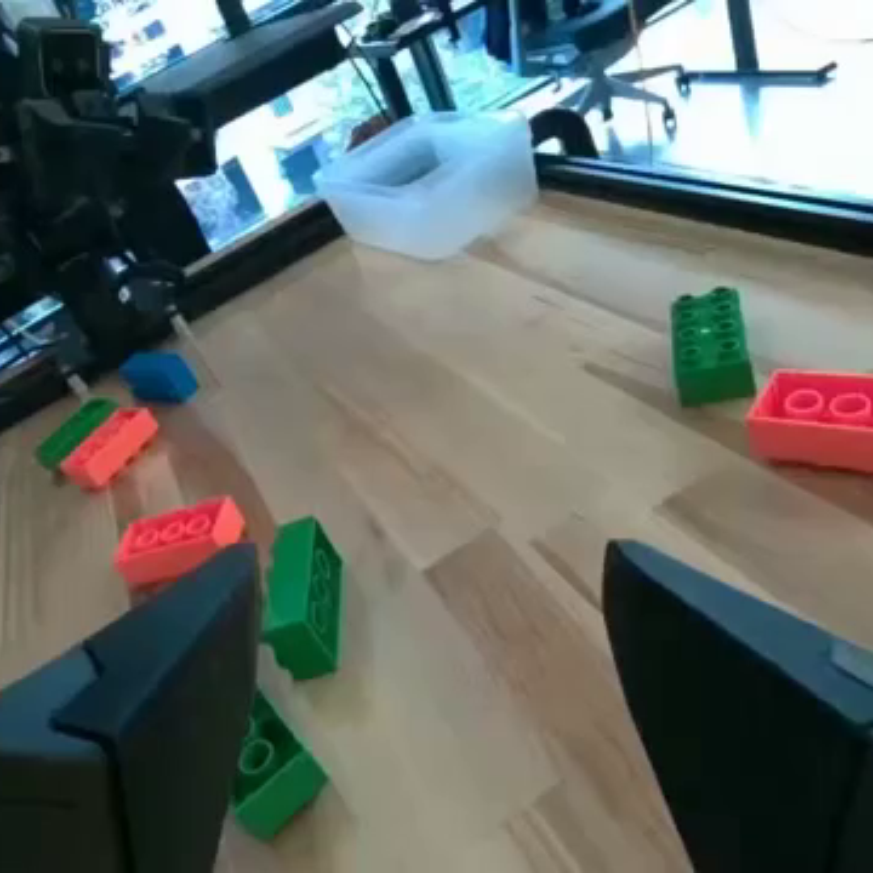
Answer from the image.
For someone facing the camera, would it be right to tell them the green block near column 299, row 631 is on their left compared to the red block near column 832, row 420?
no
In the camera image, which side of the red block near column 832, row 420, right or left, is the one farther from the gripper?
right
